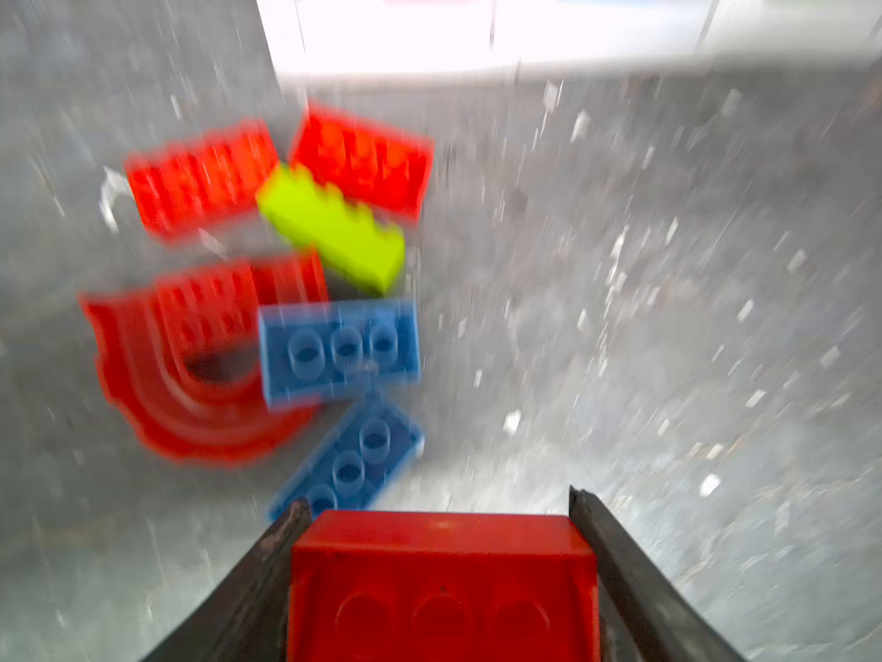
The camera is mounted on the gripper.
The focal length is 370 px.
If you index the photo as a matrix with rows counted from the top, does the red lego at x=366, y=157 sit in an earlier row than the blue rectangular plastic brick at x=377, y=437?
Yes.
In a horizontally mirrored copy of this shot, the blue rectangular plastic brick at x=377, y=437 sits on which side of the red rectangular plastic brick at x=193, y=185, left or right?
Left.
Which side of the image centre has room free of the lime green plastic brick at x=307, y=210, left or right?
Right.
Suppose a camera move to centre the lime green plastic brick at x=307, y=210 is too large. Which side of centre will the lime green plastic brick at x=307, y=210 end up on, right or left?
Right.
